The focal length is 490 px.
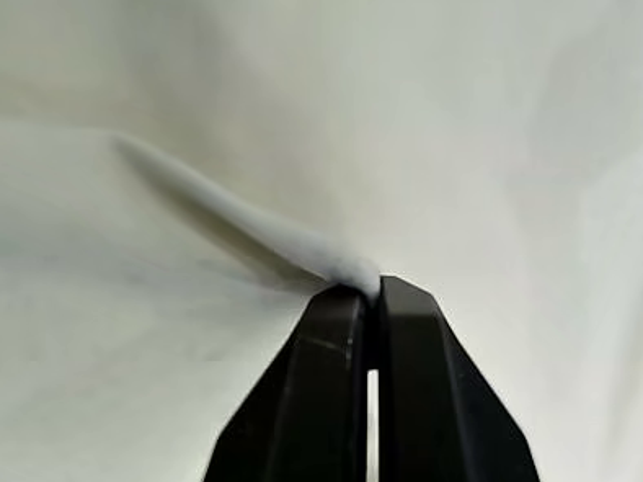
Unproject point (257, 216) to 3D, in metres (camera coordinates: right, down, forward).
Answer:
(-0.012, -0.005, 0.099)

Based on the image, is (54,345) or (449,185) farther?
(449,185)

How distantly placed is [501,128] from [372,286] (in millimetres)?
57

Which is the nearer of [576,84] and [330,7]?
[330,7]

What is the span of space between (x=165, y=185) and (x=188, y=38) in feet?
0.09

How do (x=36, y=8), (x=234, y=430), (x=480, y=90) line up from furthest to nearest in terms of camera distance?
(x=480, y=90)
(x=36, y=8)
(x=234, y=430)

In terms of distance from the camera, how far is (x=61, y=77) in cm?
8.9

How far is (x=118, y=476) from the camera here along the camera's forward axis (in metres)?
0.10

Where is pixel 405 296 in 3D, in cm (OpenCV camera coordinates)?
(1.5, 1.0, 8.4)

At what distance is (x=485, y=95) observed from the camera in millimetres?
123

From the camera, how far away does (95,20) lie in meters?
0.09

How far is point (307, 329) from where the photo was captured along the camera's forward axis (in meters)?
0.08

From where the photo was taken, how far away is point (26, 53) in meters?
0.09

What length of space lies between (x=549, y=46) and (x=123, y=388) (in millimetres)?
131

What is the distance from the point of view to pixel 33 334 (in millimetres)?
94

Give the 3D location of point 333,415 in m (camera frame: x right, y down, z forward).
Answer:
(0.002, 0.022, 0.062)

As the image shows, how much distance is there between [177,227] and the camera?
96 millimetres

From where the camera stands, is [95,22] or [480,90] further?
[480,90]

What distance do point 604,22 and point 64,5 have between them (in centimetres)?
13.4

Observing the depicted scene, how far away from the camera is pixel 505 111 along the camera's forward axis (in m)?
0.13

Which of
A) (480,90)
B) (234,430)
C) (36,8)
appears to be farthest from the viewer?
(480,90)

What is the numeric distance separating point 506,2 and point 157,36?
0.271 ft
